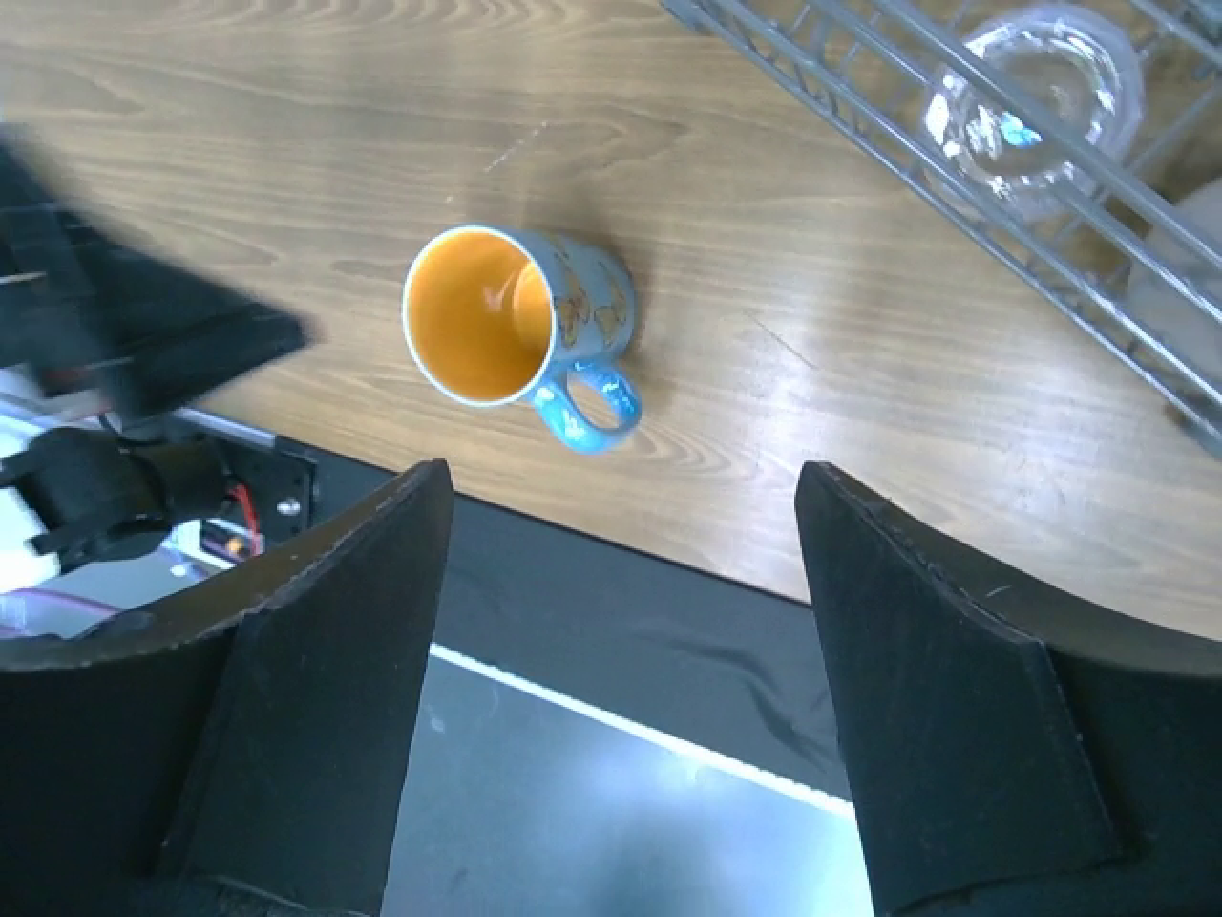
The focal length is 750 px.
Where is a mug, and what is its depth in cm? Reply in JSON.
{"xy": [516, 314], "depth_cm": 45.7}
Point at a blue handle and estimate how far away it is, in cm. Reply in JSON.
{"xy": [554, 402], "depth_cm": 39.1}
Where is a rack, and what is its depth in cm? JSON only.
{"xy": [871, 75], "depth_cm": 39.6}
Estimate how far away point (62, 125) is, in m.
0.616
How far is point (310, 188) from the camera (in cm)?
53.2
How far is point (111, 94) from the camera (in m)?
0.594
